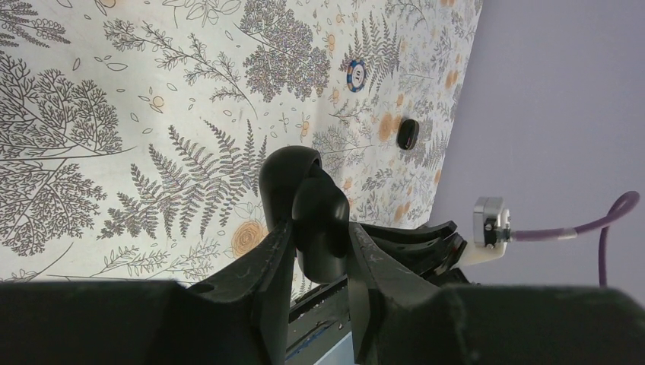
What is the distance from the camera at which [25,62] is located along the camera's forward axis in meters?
0.17

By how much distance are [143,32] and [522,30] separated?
801 mm

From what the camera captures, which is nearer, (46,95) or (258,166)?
(46,95)

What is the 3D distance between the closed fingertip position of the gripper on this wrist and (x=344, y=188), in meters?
0.31

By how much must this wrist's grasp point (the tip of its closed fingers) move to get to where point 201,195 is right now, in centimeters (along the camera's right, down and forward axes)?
(-10.0, -1.0, 12.3)

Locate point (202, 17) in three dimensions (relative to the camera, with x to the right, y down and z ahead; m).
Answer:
(-0.086, -0.120, 0.231)

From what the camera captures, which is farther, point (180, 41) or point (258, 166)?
point (258, 166)

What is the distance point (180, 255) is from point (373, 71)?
0.33m

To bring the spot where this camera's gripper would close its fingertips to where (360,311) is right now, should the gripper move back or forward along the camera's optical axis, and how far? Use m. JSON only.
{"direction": "back", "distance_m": 0.060}

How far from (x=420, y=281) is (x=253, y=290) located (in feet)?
0.13

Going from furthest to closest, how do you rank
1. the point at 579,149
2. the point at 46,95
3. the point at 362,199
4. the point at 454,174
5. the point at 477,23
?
the point at 454,174
the point at 477,23
the point at 579,149
the point at 362,199
the point at 46,95

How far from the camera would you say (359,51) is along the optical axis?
399mm

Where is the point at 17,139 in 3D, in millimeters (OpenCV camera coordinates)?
(-161, -24, 170)

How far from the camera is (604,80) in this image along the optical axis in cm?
65.2

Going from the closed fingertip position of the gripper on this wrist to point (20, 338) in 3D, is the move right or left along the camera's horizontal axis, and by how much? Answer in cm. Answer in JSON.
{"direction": "left", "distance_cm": 2.6}

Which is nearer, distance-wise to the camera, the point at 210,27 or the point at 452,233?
the point at 210,27

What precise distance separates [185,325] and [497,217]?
309 millimetres

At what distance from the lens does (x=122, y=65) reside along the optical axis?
0.653ft

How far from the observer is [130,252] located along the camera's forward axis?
0.773 ft

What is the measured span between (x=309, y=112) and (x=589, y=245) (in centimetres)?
71.2

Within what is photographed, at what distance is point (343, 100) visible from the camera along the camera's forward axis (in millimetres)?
400

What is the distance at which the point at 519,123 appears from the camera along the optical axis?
74.6 centimetres

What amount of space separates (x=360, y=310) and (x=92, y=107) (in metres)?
0.20

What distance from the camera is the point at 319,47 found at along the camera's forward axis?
338mm

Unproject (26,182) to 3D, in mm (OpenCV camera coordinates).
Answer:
(-163, -2, 177)

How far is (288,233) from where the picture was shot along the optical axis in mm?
124

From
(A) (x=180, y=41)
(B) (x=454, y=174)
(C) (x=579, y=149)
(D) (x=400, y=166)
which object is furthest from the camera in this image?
(B) (x=454, y=174)
